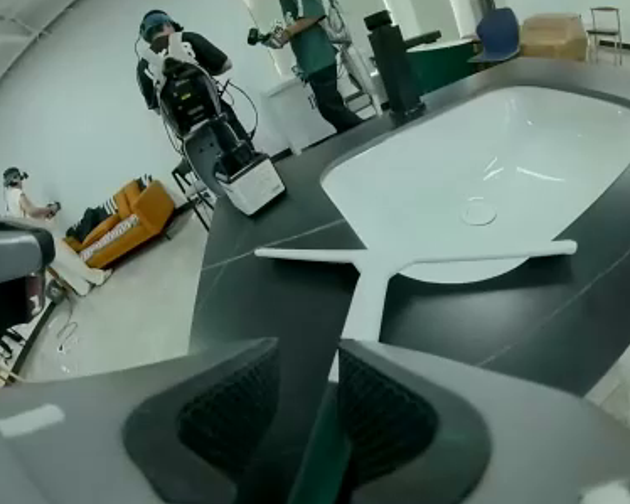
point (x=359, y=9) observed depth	2.10 metres
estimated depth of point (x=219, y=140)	0.30 metres
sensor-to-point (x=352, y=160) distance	0.36 metres
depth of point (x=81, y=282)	2.36 metres
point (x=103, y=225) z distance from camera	2.46 metres
